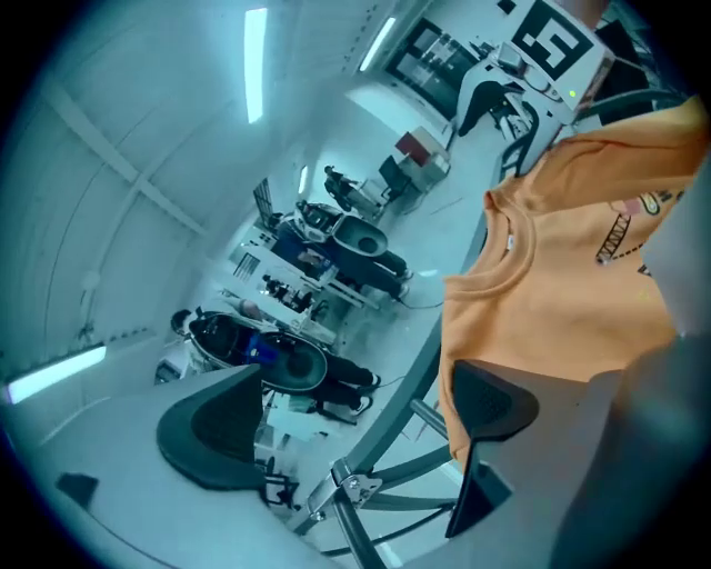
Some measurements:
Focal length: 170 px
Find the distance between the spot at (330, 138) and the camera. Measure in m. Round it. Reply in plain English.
Estimated at 3.1m.
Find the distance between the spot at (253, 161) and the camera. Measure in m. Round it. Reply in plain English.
Estimated at 2.2m.
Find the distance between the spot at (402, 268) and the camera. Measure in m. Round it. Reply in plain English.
Estimated at 1.9m.
